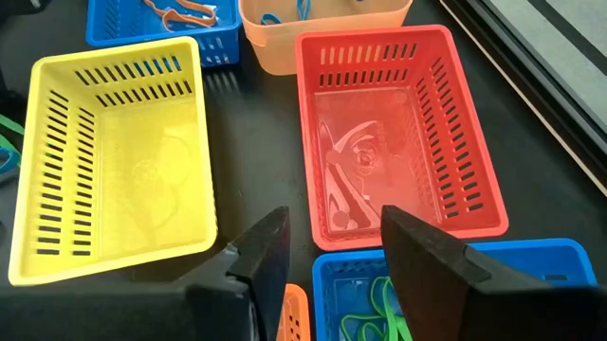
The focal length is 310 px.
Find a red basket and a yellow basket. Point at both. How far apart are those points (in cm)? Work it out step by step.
Red basket: at (398, 133), depth ≈ 25.5 cm
Yellow basket: at (115, 155), depth ≈ 24.7 cm
Gap in the image plane ≈ 23.1 cm
Depth gap = 25.5 - 24.7 = 0.8 cm
Total distance = √(gap in the image plane² + depth gap²) = √(23.1² + 0.8²) = 23.1 cm
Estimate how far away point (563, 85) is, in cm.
25.4
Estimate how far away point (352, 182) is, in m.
0.242
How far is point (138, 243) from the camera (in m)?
0.223
